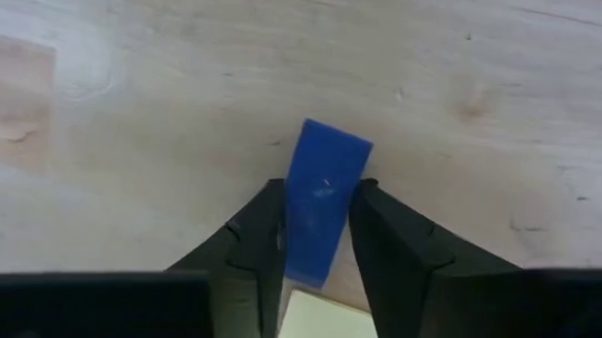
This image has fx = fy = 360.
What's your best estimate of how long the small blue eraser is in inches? 1.5 inches
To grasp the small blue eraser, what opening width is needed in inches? 0.6 inches
